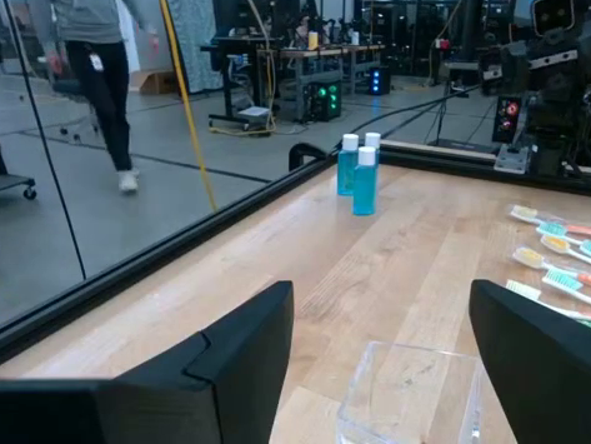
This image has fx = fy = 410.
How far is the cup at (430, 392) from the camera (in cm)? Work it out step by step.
Real size ≈ 9.0 cm
Opposite edges: (346, 392), (479, 392)
Apparent size = 479 − 346 = 133 px
Distance from the camera = focal length × real size / apparent size = 410 × 9.0 / 133 = 27.7 cm
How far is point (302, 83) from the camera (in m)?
4.910
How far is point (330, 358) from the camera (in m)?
0.313
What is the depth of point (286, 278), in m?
0.414
